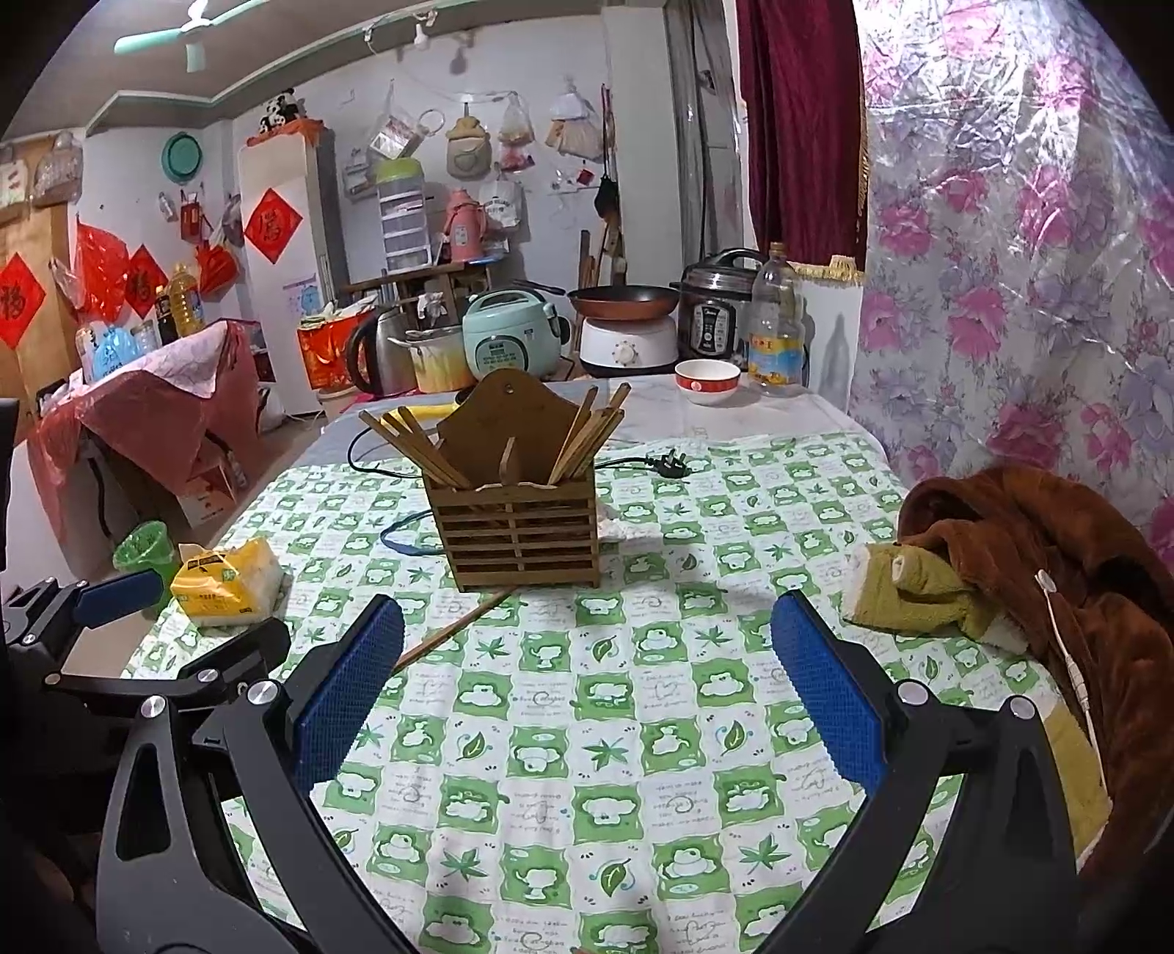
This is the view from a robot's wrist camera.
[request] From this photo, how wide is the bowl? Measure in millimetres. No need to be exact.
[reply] 110 millimetres.
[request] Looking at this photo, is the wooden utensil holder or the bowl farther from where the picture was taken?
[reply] The bowl.
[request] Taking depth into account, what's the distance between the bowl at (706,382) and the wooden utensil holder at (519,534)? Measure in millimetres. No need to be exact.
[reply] 490 millimetres.
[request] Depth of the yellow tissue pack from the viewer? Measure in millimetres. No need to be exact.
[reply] 346 millimetres.
